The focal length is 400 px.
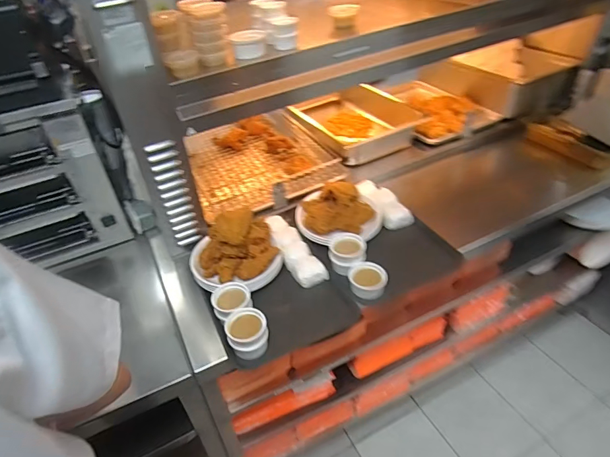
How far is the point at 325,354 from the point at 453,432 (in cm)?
70.8

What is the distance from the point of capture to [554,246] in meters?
1.377

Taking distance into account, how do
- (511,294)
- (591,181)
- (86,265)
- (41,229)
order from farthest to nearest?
(511,294), (591,181), (86,265), (41,229)

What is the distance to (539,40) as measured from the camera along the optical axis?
1610mm

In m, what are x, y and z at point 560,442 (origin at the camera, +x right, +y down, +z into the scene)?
(0.899, 0.757, 1.457)

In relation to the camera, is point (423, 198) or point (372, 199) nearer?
point (372, 199)

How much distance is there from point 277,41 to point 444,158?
745 millimetres

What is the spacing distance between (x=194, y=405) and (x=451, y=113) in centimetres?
122.5

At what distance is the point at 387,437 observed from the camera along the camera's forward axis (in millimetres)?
1405

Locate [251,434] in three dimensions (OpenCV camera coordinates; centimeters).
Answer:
(-15.1, 57.2, 108.8)

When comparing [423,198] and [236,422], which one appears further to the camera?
[423,198]

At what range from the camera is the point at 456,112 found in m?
1.420

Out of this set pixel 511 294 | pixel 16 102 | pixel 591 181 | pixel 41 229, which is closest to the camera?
pixel 16 102

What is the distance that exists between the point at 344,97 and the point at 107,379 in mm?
1376

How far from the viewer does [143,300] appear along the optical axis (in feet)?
3.809

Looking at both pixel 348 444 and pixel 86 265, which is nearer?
pixel 86 265

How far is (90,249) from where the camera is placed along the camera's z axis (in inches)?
41.43

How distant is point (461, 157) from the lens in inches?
55.00

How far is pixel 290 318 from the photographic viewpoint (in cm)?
93.3

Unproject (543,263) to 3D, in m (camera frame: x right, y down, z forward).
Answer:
(0.813, 0.121, 1.417)

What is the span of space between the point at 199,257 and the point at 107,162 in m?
0.575

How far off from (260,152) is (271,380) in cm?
73.5

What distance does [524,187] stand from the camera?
139.9 centimetres
